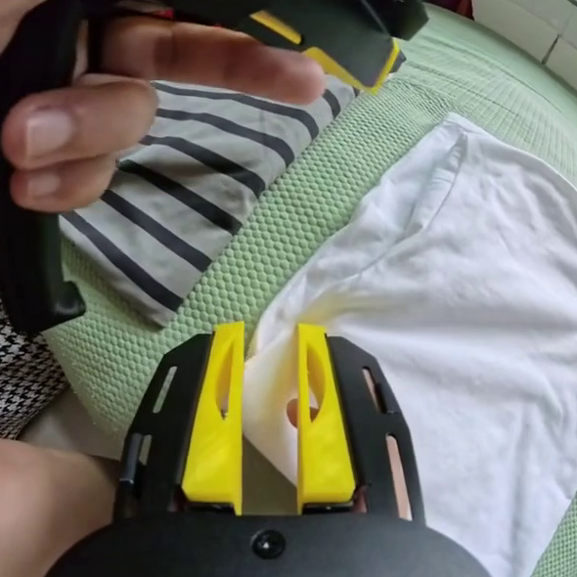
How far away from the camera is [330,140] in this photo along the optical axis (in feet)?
0.790

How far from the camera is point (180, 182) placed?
213 mm

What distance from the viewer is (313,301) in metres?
0.187

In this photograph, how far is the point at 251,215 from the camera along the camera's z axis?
211 mm

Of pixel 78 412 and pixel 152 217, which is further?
pixel 78 412

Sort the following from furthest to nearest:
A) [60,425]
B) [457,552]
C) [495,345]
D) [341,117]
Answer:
[60,425], [341,117], [495,345], [457,552]

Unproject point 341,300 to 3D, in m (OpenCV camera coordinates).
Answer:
(0.036, 0.008, 0.184)

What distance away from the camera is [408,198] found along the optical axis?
0.220m

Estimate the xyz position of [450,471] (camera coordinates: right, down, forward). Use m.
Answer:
(0.114, 0.119, 0.140)

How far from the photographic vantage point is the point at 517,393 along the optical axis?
0.160 m

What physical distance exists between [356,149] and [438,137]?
99 mm

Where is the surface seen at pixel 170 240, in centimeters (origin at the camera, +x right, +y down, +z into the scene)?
(-9.1, -4.0, 20.2)

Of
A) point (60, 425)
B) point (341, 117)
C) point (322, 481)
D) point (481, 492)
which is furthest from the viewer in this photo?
point (60, 425)

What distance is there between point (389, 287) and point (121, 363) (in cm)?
20.9

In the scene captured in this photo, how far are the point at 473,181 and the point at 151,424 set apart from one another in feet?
0.923

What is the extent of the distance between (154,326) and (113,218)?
10.8cm

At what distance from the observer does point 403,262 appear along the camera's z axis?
0.193 m

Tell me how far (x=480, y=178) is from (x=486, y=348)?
5.83 inches

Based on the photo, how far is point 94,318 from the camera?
198 mm

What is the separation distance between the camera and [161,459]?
0.057 m

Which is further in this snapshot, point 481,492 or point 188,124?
point 188,124

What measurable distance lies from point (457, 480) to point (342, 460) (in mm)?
154
